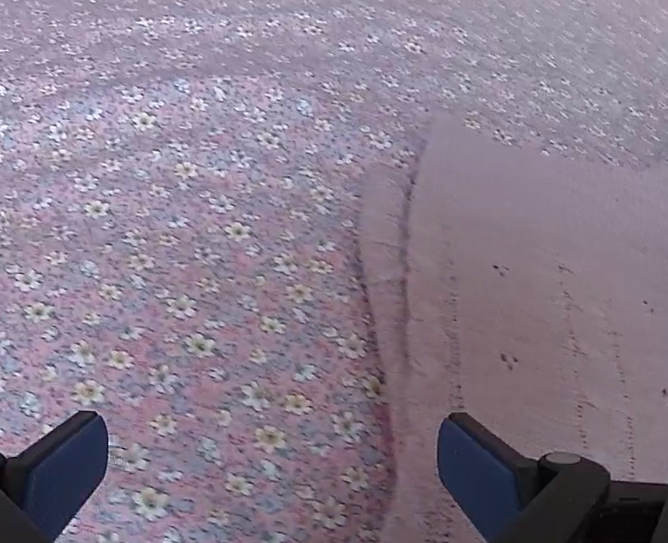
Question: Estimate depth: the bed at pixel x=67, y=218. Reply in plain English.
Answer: The bed at pixel x=67, y=218 has a depth from the camera of 279 mm.

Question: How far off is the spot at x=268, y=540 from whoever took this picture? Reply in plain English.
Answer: From the viewpoint of this photo, the spot at x=268, y=540 is 190 mm away.

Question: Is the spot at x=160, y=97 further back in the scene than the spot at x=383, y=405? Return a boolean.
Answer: True

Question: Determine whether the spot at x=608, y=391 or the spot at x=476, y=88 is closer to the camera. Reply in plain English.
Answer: The nearer to the camera, of the spot at x=608, y=391 and the spot at x=476, y=88, is the spot at x=608, y=391.

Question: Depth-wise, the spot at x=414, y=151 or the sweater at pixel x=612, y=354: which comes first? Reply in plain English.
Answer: Comparing how far the spot at x=414, y=151 and the sweater at pixel x=612, y=354 are from the camera, the nearer is the sweater at pixel x=612, y=354.

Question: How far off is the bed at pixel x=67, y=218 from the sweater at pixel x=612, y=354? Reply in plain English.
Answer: The Euclidean distance from the sweater at pixel x=612, y=354 to the bed at pixel x=67, y=218 measures 253 mm.

